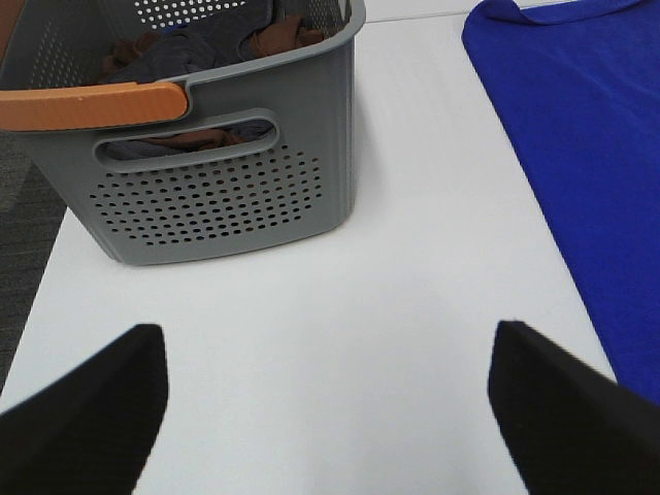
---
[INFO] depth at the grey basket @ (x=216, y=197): 0.39 m
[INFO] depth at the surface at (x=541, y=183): 0.48 m
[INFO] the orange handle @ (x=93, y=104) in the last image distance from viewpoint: 0.30 m
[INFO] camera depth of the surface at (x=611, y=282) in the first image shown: 0.41 m
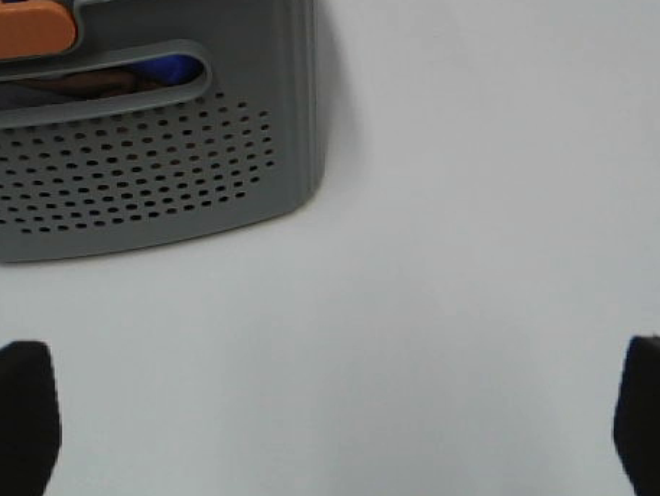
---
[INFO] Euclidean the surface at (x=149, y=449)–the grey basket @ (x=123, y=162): 0.15 m
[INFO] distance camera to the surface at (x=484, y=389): 0.39 m
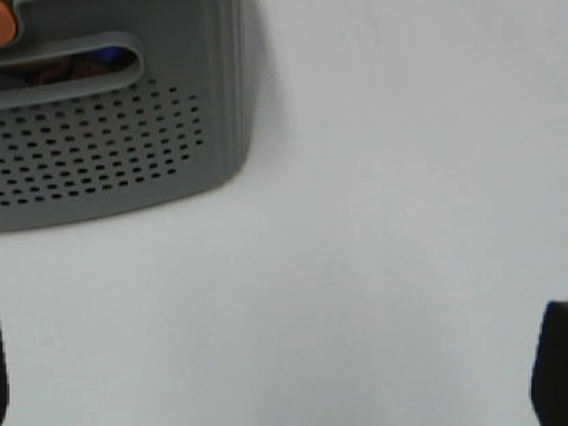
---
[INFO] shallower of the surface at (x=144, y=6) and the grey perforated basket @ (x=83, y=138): the surface at (x=144, y=6)
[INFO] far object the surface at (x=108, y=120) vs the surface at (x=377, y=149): the surface at (x=377, y=149)
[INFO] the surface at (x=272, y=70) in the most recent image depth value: 0.53 m
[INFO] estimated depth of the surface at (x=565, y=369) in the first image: 0.09 m
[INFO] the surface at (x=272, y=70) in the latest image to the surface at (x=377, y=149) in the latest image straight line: 0.11 m
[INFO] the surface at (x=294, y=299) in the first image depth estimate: 0.42 m
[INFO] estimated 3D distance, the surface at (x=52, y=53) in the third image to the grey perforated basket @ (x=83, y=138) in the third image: 0.07 m
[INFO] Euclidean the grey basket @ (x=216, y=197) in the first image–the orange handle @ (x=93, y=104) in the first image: 0.11 m
